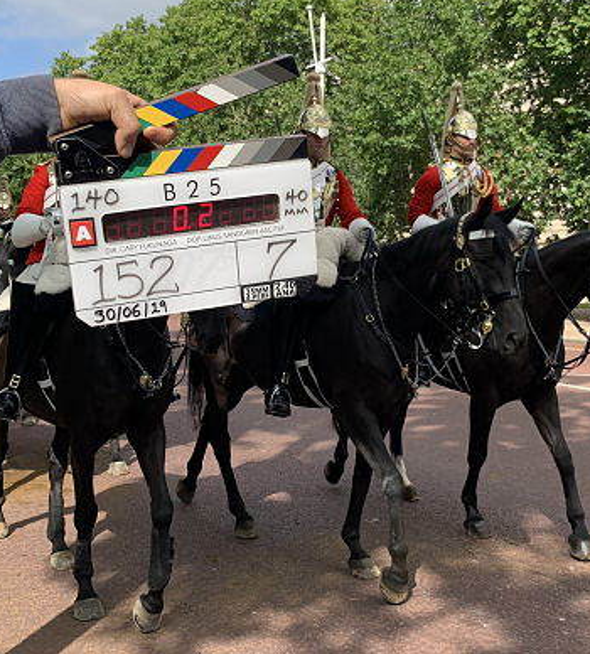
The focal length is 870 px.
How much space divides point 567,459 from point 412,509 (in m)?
1.54

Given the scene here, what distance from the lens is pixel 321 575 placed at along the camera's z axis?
5858mm

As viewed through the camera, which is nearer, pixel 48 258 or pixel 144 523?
pixel 48 258

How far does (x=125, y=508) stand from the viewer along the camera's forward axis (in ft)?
24.3

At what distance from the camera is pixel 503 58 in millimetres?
27622

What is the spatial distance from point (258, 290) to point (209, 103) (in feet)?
2.24

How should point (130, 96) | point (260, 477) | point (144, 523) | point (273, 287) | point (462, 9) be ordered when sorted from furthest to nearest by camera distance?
point (462, 9)
point (260, 477)
point (144, 523)
point (273, 287)
point (130, 96)

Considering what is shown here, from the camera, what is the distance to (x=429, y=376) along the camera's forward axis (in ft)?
20.8

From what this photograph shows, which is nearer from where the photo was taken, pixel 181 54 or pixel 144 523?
pixel 144 523

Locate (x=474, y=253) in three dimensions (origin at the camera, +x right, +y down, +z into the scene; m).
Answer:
(1.11, -0.46, 5.40)

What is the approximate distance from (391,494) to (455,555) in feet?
3.68

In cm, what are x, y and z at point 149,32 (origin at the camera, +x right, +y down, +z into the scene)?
(-808, -1629, 4740)

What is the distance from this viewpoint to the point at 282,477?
27.8 feet

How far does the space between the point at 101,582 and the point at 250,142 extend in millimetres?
3869

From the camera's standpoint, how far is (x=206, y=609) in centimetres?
533

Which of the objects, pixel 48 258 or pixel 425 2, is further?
pixel 425 2

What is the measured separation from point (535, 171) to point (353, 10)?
21.6m

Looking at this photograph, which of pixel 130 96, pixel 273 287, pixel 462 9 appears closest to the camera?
pixel 130 96

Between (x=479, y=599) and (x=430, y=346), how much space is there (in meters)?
1.58

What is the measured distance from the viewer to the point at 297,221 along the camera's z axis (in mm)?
2946

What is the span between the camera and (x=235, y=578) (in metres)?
5.82

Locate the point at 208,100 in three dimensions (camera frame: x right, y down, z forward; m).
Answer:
(-0.26, -0.67, 2.54)

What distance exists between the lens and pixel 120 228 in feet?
9.12
